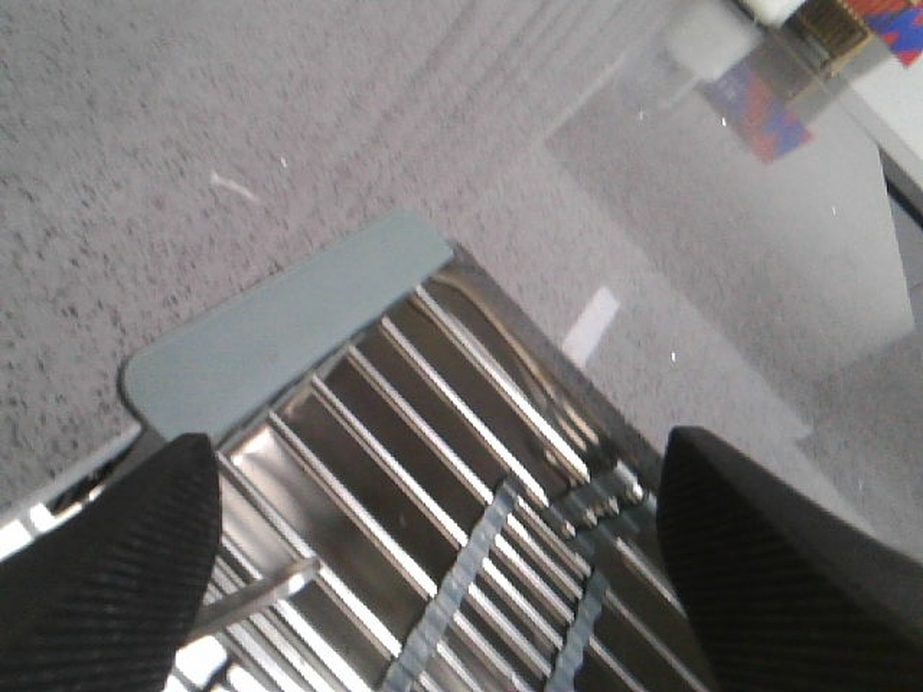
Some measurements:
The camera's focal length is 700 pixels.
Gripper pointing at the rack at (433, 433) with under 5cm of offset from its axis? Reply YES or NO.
NO
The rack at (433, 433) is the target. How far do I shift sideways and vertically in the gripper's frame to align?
left by 0.3cm, then down by 12.3cm
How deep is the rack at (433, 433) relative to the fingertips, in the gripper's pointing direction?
approx. 22.7cm
